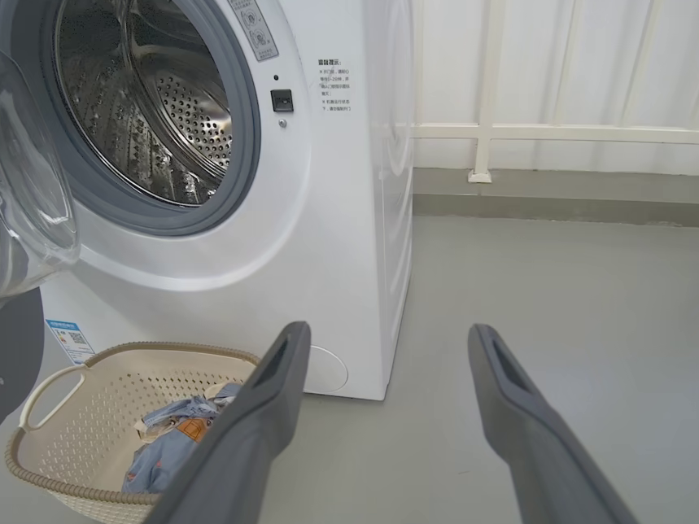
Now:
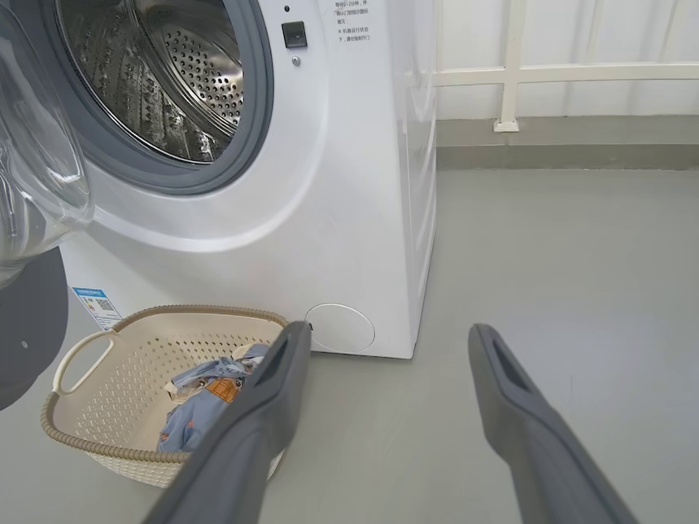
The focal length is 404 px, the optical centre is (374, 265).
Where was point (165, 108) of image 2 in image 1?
[153, 148]
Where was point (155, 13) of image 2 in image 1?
[149, 59]
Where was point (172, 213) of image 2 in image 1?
[155, 252]
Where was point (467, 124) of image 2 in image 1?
[443, 172]
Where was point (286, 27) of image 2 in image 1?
[274, 93]
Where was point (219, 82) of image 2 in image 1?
[207, 126]
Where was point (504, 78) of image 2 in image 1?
[478, 134]
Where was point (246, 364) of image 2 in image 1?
[219, 403]
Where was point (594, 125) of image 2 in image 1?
[561, 179]
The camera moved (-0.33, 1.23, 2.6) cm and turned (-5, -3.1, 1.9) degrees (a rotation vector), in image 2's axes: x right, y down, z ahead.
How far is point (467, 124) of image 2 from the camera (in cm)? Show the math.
Match in image 1: (443, 172)
Lens distortion: small
With the camera's turn undone = (443, 172) rotated by (5, 3.1, -1.9) degrees = (464, 130)
Shift in y = 130 - 124 = 6 px, too small to triangulate
Depth ≈ 114.7 cm
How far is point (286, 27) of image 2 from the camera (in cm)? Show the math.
Match in image 1: (274, 93)
Lens distortion: small
With the camera's turn undone = (274, 93) rotated by (5, 3.1, -1.9) degrees = (287, 55)
Shift in y = 55 - 27 = 28 px
Pixels from centre = 55 - 265 = -210 px
Depth = (focal length · move down - pixels from centre · move ahead) / shift = (404 · 1.23 - (-210) · 2.6) / 28 = (496.92 - (-546)) / 28 = 1042.92 / 28 = 37.2 cm
